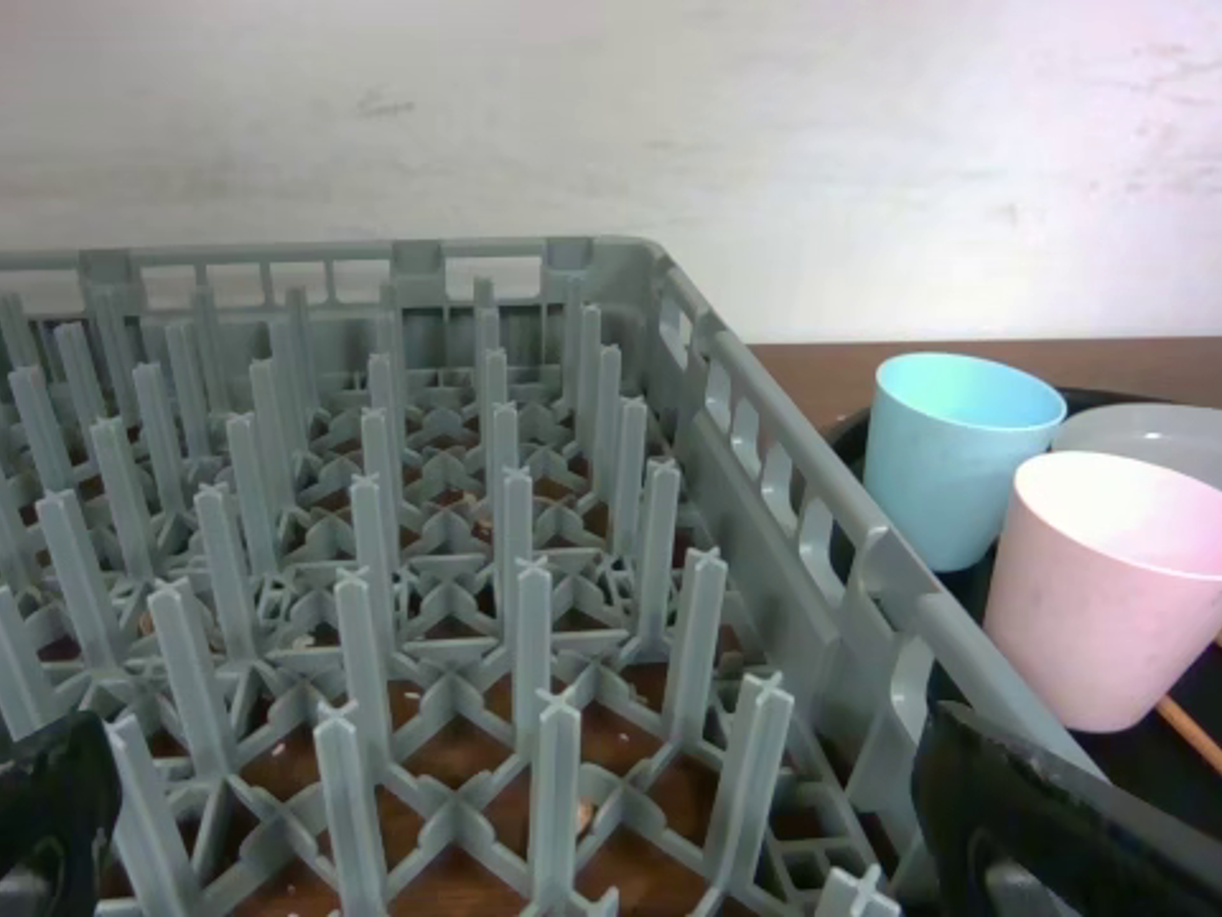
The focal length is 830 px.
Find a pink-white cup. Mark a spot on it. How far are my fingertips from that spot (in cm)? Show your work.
Where the fingertips would meet: pixel (514, 752), depth ≈ 9.5 cm
Pink-white cup: pixel (1075, 635), depth ≈ 29.5 cm
Ahead = object depth - fingertip depth = 29.5 - 9.5 = 20.0 cm
Right of the fingertips ≈ 20.0 cm
Down from the fingertips ≈ 3.0 cm
Straight-line distance = sqrt(ahead^2 + right^2 + down^2) = sqrt(20.0^2 + 20.0^2 + 3.0^2) = 28.4 cm
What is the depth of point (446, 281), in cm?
54.5
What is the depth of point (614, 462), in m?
0.404
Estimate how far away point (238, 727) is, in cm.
29.7
